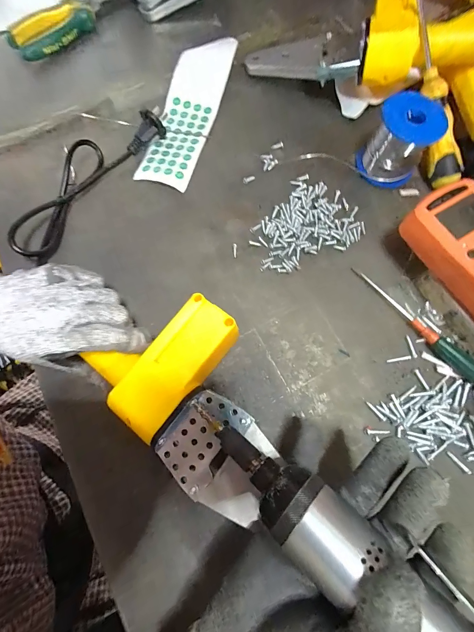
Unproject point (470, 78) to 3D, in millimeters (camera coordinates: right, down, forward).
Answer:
(253, -257, 320)

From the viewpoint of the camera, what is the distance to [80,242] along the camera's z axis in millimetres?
304

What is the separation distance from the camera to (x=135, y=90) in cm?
36.2

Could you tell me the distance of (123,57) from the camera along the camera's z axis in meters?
0.392

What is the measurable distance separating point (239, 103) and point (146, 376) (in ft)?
1.143

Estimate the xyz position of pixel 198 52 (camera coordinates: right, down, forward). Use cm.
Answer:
(-4.7, -32.0, 35.9)

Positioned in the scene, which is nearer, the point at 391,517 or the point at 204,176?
the point at 391,517

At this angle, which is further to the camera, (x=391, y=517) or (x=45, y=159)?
(x=45, y=159)

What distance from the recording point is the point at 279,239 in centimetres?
31.1

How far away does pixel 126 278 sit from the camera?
0.301 meters

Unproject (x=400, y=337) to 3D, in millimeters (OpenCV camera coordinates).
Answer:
(157, 21, 284)

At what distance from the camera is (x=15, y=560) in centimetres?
23.0

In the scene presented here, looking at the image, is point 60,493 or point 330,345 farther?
point 60,493

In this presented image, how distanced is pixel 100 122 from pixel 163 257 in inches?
7.31

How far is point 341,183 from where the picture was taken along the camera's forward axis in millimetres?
327

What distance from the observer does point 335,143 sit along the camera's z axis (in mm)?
358

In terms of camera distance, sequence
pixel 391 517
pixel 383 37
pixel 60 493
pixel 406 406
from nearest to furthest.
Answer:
pixel 391 517 < pixel 406 406 < pixel 383 37 < pixel 60 493

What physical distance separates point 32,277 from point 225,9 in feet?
1.517

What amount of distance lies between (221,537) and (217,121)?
429 millimetres

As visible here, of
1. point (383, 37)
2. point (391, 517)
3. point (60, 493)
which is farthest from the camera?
point (60, 493)

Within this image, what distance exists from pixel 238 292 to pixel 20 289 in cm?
18.4

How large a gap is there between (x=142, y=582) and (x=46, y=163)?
41.8 centimetres

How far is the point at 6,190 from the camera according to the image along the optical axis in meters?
0.324
